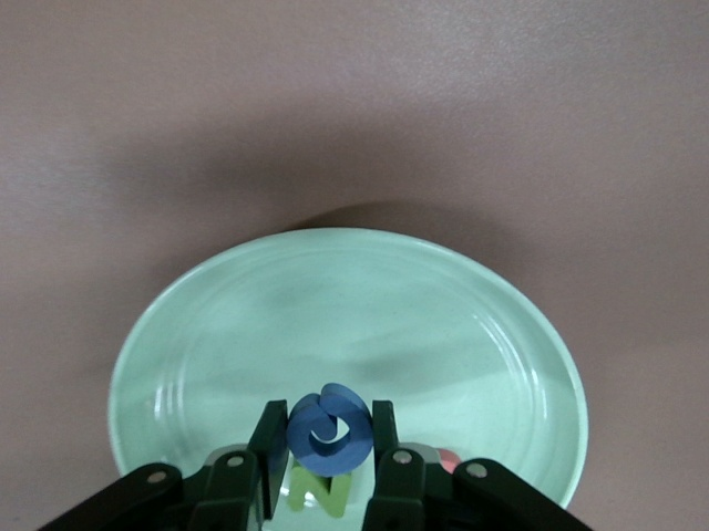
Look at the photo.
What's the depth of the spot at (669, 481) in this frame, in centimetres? 20.9
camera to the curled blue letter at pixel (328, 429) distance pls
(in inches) 5.7
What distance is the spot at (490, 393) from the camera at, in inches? 7.4
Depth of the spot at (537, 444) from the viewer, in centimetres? 18.6
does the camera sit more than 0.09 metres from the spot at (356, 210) Yes.
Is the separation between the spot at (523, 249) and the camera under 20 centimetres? Yes.
